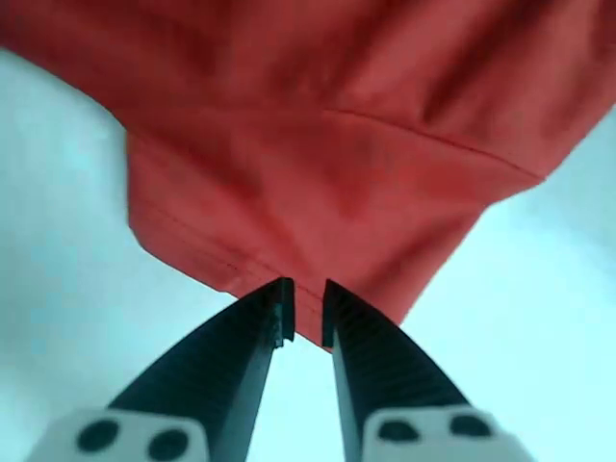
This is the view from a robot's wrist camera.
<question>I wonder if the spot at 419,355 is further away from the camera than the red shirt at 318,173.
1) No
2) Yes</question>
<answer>1</answer>
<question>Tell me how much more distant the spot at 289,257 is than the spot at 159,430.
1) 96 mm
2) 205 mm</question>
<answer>1</answer>
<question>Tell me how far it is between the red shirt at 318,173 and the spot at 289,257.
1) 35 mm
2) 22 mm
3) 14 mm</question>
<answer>1</answer>
